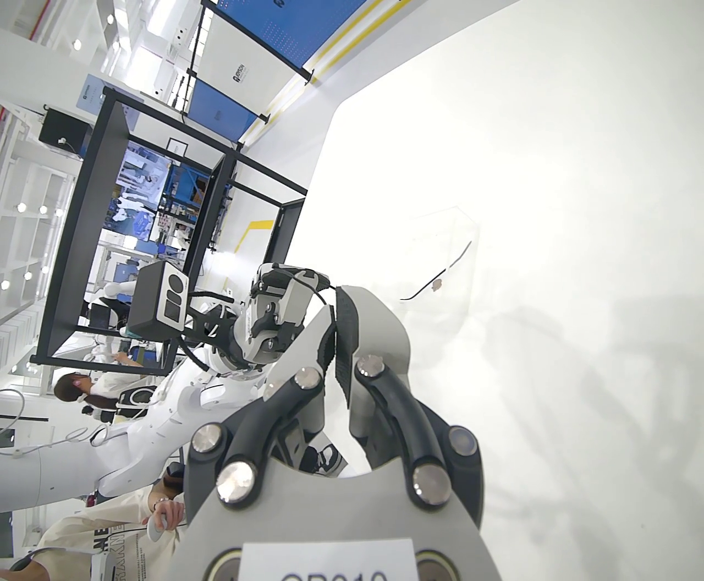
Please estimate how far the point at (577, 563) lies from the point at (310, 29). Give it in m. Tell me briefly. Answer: Measured in 3D, the distance from the point at (577, 563) to the point at (310, 29) is 3.156 meters.
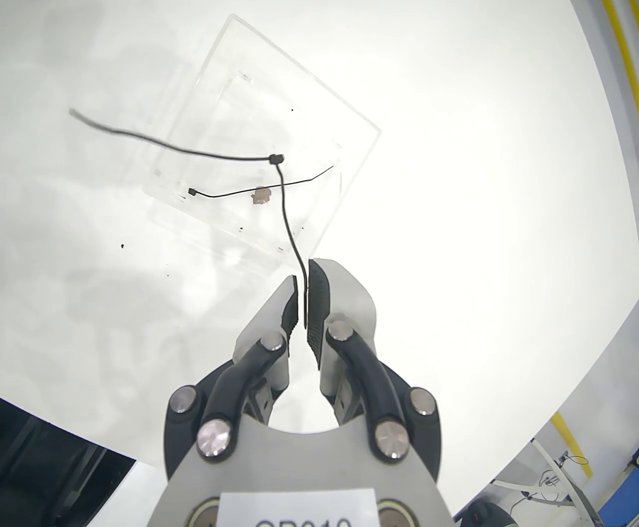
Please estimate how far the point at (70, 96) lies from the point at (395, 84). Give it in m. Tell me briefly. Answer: Measured in 3D, the distance from the point at (70, 96) to the point at (395, 84) is 0.218 meters.
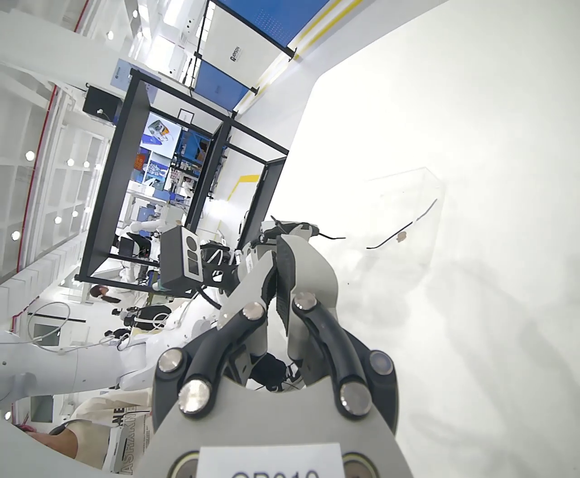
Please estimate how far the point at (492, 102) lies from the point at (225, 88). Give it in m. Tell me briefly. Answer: Measured in 3D, the distance from the point at (492, 102) to the point at (225, 88) is 4.490 meters.
